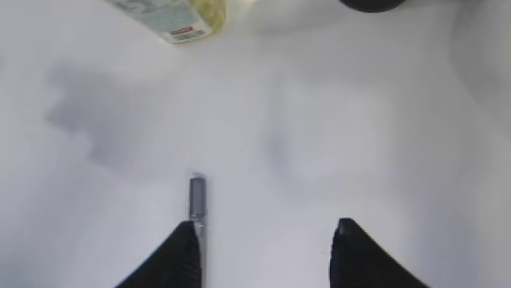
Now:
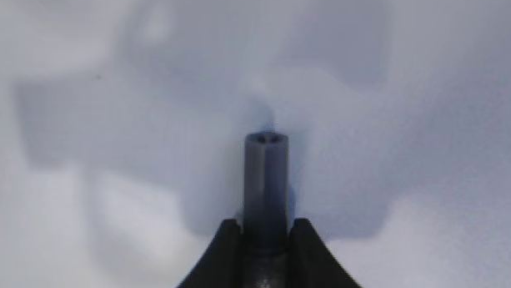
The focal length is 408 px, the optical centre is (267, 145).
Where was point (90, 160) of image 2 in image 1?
[136, 189]
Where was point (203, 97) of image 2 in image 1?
[174, 167]
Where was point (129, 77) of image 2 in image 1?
[152, 161]
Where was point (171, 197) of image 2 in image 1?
[161, 203]
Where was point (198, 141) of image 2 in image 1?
[172, 182]
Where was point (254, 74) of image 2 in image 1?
[190, 160]
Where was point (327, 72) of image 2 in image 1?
[211, 160]
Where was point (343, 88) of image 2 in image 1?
[217, 165]
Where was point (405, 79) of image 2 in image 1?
[235, 163]
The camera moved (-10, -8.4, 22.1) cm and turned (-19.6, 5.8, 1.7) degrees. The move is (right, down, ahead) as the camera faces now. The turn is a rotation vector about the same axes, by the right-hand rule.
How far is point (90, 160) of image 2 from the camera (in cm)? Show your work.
Match in image 1: (136, 189)
Lens distortion: small
Without the rotation = (136, 189) rotated by (19.6, -5.8, -1.7) degrees = (84, 51)
Disparity in y = 51 - 160 = -109 px
Pixels from centre = 51 - 145 = -94 px
Depth = (focal length * move down - pixels from centre * move ahead) / disparity = (408 * (-8.4) - (-94) * 22.1) / (-109) = (-3427.2 - (-2077.4)) / (-109) = -1349.8 / (-109) = 12.4 cm
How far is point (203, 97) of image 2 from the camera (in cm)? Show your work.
Match in image 1: (174, 167)
Lens distortion: small
Without the rotation = (174, 167) rotated by (19.6, -5.8, -1.7) degrees = (123, 26)
Disparity in x = 123 - 203 = -80 px
Pixels from centre = 123 - 267 = -144 px
Depth = (focal length * move right - pixels from centre * move ahead) / disparity = (408 * (-10) - (-144) * 22.1) / (-80) = (-4080 - (-3182.4)) / (-80) = -897.6 / (-80) = 11.2 cm
